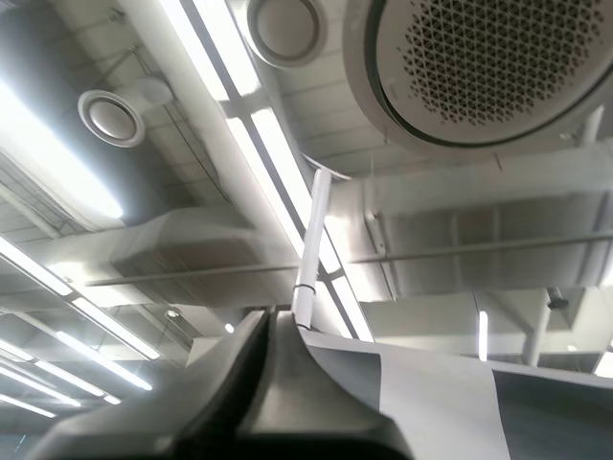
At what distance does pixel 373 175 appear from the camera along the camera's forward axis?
84.59 inches

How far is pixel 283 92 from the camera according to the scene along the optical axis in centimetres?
195.0

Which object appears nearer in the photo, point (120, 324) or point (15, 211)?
point (15, 211)

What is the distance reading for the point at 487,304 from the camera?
9.358 ft

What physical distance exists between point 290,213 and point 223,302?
1.300 metres

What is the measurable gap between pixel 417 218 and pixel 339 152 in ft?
1.969

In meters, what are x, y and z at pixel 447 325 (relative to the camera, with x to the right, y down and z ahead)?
(1.134, 0.810, 3.132)

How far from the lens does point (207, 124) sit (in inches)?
73.44

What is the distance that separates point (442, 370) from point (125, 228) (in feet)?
8.958

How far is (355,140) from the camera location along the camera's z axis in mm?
2112

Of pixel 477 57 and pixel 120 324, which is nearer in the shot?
pixel 477 57

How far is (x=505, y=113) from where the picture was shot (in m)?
1.278

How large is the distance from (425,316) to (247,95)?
92.71 inches

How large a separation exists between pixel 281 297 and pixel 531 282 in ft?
5.273

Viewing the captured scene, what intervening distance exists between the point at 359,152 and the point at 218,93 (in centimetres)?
92.9

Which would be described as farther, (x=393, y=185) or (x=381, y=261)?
(x=381, y=261)

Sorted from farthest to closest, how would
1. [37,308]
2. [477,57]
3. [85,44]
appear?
[37,308], [85,44], [477,57]

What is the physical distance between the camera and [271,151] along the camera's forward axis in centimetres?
168.0

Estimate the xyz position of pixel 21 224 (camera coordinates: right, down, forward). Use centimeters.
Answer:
(-227.3, -3.6, 287.2)

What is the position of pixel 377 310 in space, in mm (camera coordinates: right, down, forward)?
(539, 674, 3114)

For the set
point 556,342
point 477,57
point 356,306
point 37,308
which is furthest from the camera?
point 37,308

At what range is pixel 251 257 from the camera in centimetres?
236.2

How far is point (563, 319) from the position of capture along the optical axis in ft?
9.356
